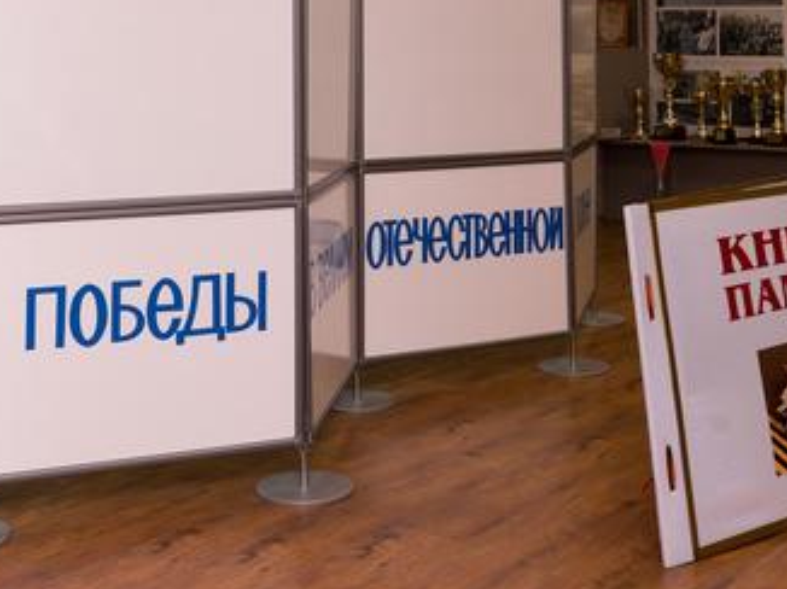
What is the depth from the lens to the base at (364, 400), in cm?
412.0
